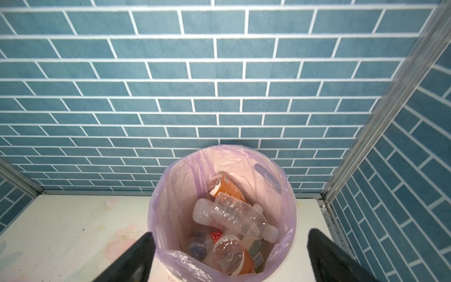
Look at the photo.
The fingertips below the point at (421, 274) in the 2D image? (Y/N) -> N
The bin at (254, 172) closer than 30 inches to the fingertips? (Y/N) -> Y
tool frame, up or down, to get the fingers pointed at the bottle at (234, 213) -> down
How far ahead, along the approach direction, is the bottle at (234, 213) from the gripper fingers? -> 19.5 centimetres
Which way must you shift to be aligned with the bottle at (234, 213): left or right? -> right
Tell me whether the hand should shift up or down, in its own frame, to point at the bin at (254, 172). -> down
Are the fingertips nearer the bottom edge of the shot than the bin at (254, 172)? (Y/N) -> Y
